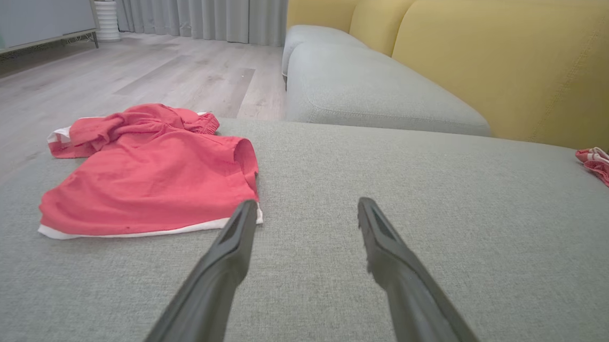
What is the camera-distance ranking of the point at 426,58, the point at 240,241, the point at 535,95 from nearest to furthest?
the point at 240,241 < the point at 535,95 < the point at 426,58

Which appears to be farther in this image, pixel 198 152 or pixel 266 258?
pixel 198 152

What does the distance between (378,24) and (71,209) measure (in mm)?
2031

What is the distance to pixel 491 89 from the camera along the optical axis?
2.630 feet

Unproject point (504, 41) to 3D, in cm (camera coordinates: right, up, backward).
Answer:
(60.0, 39.0, -77.1)

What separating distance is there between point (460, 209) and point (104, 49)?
3.23 meters

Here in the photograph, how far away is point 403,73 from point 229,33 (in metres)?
3.21

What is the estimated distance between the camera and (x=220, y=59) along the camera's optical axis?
2536mm

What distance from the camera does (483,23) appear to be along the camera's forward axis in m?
0.87

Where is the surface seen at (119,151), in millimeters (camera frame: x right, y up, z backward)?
(-199, 21, -279)

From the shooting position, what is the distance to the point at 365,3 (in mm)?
2182

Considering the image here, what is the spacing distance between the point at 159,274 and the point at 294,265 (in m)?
0.10

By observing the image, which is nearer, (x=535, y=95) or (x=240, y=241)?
(x=240, y=241)

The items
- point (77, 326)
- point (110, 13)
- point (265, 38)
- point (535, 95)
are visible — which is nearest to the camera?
point (77, 326)

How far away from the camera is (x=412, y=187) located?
30.6 centimetres

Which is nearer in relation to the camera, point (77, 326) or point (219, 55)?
point (77, 326)

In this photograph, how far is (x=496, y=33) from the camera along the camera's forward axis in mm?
808

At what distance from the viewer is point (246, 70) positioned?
2292 millimetres

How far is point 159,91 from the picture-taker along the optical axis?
1.62 metres

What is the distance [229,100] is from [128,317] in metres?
1.57

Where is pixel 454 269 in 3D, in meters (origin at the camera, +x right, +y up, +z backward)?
(0.130, -0.086, -0.219)

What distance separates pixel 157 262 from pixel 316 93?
24.93 inches

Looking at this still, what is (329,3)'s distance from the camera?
258.5cm
